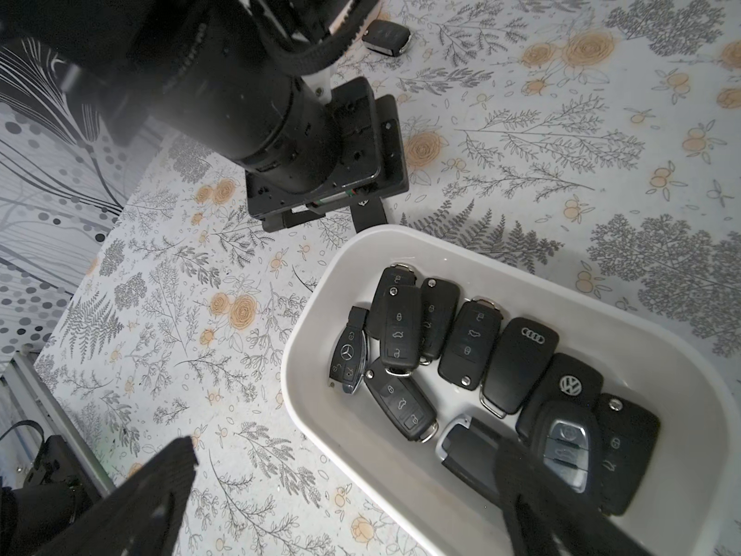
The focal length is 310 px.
Euclidean distance to the black car key at pixel (631, 425) from fingertips	207 millimeters
fingertip distance (the white storage box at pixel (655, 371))	210 millimeters
